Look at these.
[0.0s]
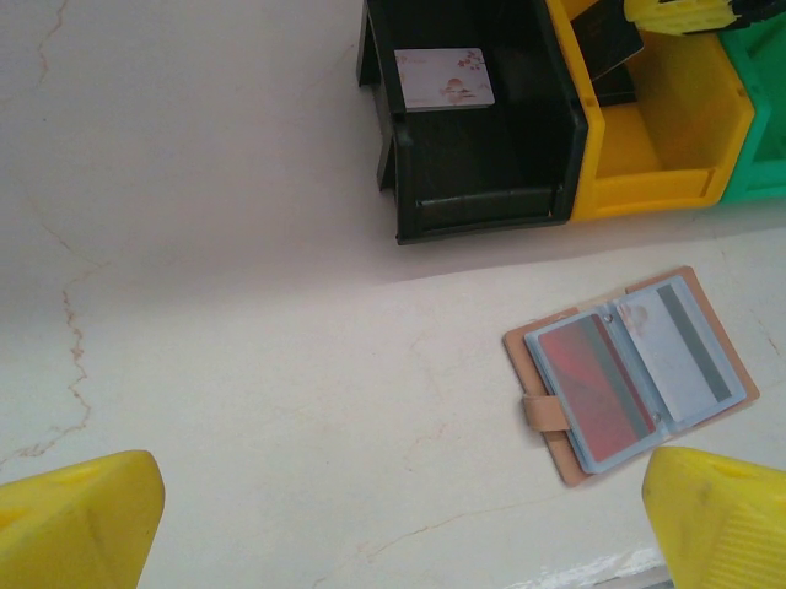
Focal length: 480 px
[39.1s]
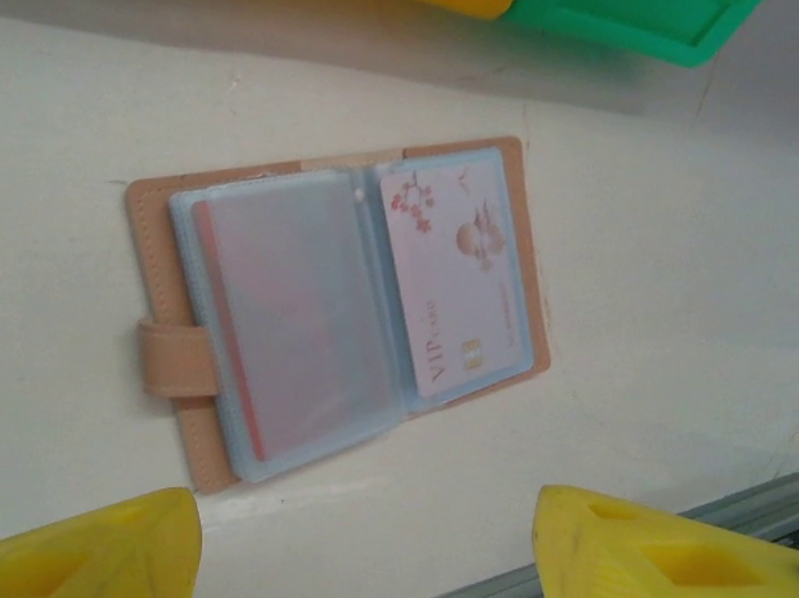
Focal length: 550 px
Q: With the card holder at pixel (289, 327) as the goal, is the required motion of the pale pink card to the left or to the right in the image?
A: left
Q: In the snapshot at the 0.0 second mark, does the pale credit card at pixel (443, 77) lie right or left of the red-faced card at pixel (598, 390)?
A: left
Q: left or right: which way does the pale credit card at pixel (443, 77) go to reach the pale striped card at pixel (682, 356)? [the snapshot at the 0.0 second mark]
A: right
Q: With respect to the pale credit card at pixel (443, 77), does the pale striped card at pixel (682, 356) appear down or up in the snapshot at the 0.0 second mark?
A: down
